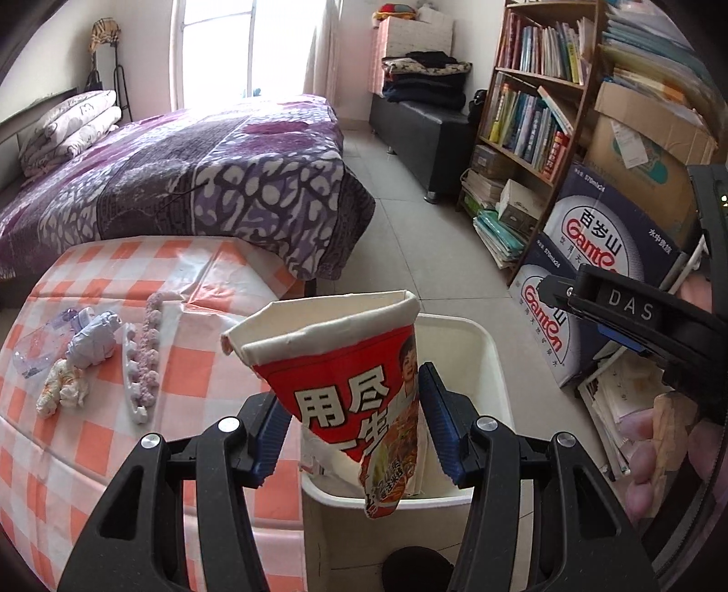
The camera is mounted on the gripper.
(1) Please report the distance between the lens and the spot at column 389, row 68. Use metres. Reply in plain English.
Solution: The range from the camera to the spot at column 389, row 68 is 1.221 metres.
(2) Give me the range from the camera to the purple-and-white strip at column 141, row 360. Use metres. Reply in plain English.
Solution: The z-distance from the camera to the purple-and-white strip at column 141, row 360 is 0.241 metres.
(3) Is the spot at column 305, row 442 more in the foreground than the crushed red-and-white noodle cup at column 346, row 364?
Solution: no
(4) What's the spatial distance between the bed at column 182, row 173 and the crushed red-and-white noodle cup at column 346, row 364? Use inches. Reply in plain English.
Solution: The real-world distance between the bed at column 182, row 173 and the crushed red-and-white noodle cup at column 346, row 364 is approximately 21.4 inches.
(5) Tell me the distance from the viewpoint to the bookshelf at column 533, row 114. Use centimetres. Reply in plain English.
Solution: The estimated depth of the bookshelf at column 533, row 114 from the camera is 63.8 centimetres.
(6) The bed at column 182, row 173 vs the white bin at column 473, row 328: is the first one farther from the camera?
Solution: yes
